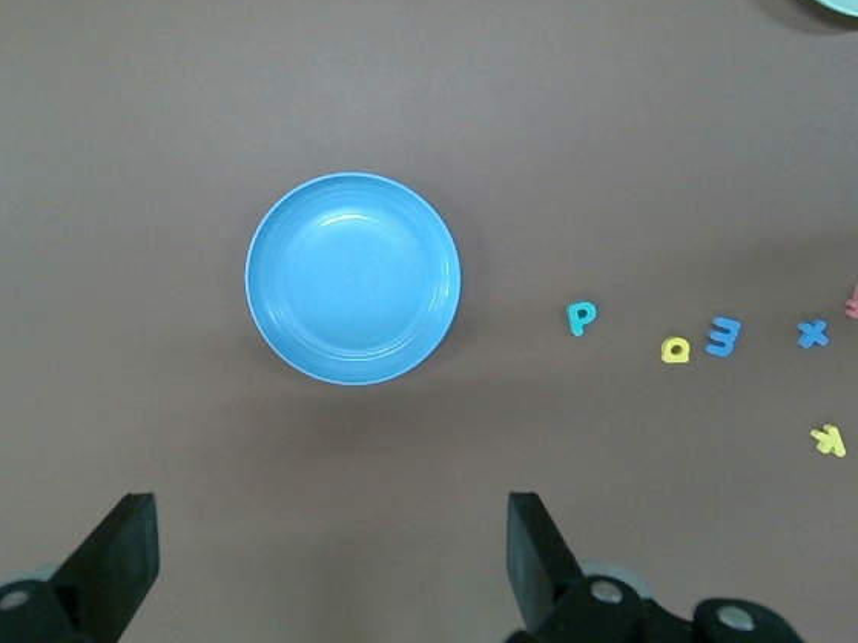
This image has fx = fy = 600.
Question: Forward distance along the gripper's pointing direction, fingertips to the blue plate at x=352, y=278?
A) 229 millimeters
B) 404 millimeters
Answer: B

